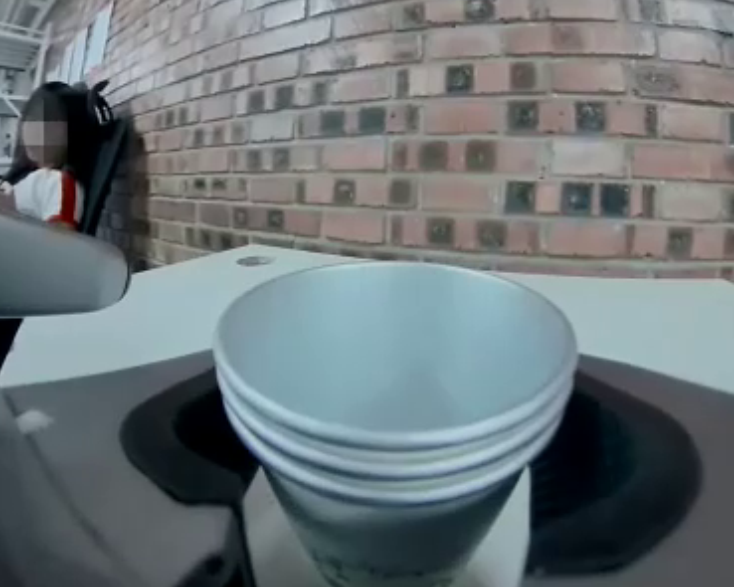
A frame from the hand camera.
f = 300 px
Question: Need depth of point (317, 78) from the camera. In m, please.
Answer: 0.416 m

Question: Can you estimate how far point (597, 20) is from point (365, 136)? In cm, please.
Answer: 39.0 cm

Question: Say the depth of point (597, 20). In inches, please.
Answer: 8.7 in

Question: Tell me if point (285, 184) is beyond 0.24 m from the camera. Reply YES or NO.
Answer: YES

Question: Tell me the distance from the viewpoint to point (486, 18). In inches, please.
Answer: 11.1 in

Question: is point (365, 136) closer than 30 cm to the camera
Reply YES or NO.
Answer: NO

